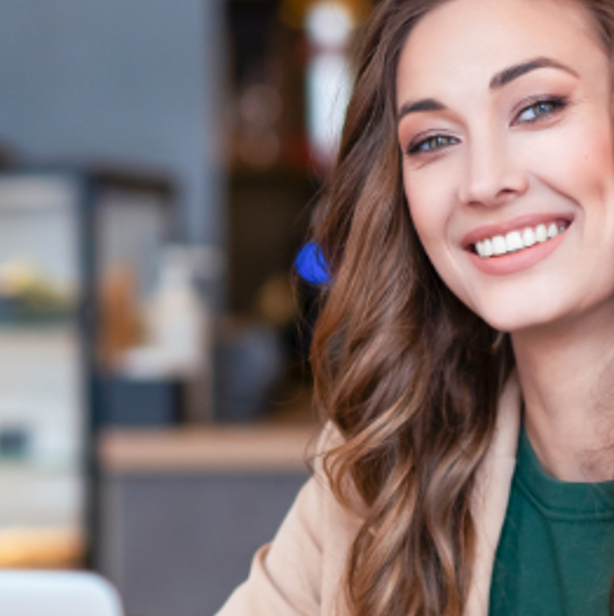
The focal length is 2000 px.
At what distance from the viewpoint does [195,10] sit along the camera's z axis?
194 inches

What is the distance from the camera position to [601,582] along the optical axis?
1426mm

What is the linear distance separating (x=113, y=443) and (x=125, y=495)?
3.9 inches

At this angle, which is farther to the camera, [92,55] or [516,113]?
[92,55]

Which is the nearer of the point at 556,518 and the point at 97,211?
the point at 556,518

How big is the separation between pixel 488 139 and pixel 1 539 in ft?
8.97

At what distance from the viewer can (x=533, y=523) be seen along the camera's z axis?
1488 millimetres

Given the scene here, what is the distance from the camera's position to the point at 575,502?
146cm

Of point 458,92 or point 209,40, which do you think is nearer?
point 458,92

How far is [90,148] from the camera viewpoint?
16.4ft

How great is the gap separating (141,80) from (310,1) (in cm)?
75

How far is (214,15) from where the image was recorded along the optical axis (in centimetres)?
495

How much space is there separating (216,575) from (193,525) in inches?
4.1

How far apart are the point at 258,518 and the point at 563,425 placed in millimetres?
2232

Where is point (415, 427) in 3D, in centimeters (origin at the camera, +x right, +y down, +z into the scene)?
(8, 9, 154)

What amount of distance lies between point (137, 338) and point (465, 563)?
278 centimetres

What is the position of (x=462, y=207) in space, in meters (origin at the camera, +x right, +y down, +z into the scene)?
(0.11, -0.07, 1.45)

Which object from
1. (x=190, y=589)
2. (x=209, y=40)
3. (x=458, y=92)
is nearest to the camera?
(x=458, y=92)

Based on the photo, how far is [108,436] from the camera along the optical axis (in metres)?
3.81

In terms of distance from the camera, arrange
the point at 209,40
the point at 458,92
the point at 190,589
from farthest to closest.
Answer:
the point at 209,40, the point at 190,589, the point at 458,92

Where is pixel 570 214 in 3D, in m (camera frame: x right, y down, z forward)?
(0.19, -0.07, 1.44)

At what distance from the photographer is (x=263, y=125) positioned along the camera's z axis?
557 cm

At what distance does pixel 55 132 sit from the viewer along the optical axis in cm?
500
